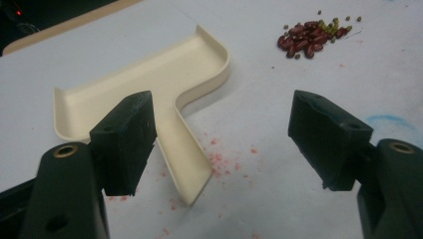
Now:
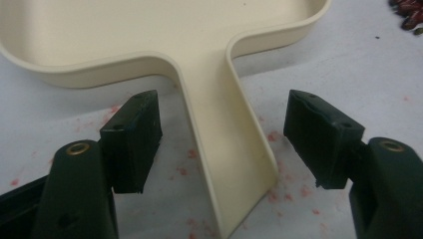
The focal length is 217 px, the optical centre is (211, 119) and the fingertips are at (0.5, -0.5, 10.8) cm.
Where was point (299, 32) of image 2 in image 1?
[220, 78]
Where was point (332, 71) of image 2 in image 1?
[247, 94]
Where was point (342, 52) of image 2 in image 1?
[252, 82]
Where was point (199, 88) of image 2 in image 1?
[166, 128]
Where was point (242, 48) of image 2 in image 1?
[186, 98]
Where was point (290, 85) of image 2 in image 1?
[222, 110]
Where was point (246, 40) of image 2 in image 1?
[186, 93]
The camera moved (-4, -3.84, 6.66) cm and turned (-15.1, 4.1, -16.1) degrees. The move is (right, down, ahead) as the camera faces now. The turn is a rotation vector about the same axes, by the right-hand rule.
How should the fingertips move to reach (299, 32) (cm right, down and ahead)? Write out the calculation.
In image 1: (220, 78)
Lens distortion: small
With the camera's turn undone = (220, 78) rotated by (15.1, -4.1, 16.1) degrees = (225, 17)
Shift in x = 225 - 299 = -74 px
Pixels from centre = 225 - 211 = 14 px
Depth = (focal length · move right - pixels from centre · move ahead) / shift = (217 · (-4) - 14 · 6.66) / (-74) = (-868 - 93.24) / (-74) = -961.24 / (-74) = 13.0 cm
Right of the camera = (x - centre x) · depth / focal length = (299 - 211) · 13.0 / 217 = 5.3 cm
Down from the camera = (y - centre y) · depth / focal length = (32 - 119) · 13.0 / 217 = -5.2 cm
From the fingertips = (right, down, depth) - fingertips = (5.3, -5.2, 13.0) - (0.5, -0.5, 10.8) = (4.8, -4.7, 2.2) cm
Between the fingers? no
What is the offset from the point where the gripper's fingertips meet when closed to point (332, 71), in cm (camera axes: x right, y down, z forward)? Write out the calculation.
In image 1: (247, 94)
Lens distortion: small
With the camera's turn undone = (247, 94) rotated by (15.1, -4.1, 16.1) degrees = (247, 44)
Shift in x = 247 - 332 = -85 px
Pixels from centre = 247 - 211 = 36 px
Depth = (focal length · move right - pixels from centre · move ahead) / shift = (217 · (-4) - 36 · 6.66) / (-85) = (-868 - 239.76) / (-85) = -1107.76 / (-85) = 13.0 cm
Right of the camera = (x - centre x) · depth / focal length = (332 - 211) · 13.0 / 217 = 7.2 cm
Down from the camera = (y - centre y) · depth / focal length = (71 - 119) · 13.0 / 217 = -2.9 cm
From the fingertips = (right, down, depth) - fingertips = (7.2, -2.9, 13.0) - (0.5, -0.5, 10.8) = (6.7, -2.4, 2.2) cm
Between the fingers? no
